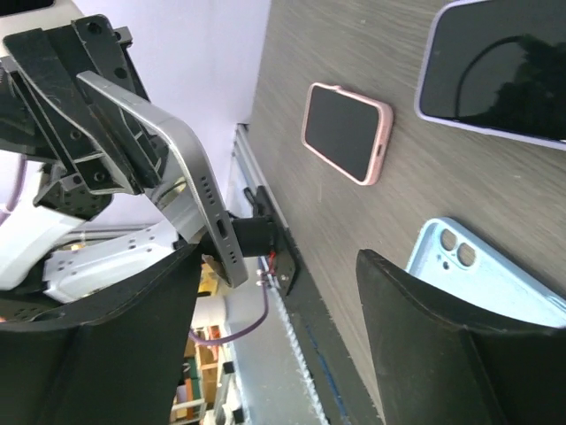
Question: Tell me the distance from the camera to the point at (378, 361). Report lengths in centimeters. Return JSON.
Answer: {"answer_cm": 11.2}

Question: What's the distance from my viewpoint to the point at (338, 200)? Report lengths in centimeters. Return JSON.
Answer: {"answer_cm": 38.5}

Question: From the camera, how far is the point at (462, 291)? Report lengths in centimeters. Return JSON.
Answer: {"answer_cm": 23.3}

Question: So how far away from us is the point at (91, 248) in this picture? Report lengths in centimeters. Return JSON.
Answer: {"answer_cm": 48.5}

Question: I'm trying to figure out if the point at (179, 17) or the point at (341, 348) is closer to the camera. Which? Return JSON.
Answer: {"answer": "point at (341, 348)"}

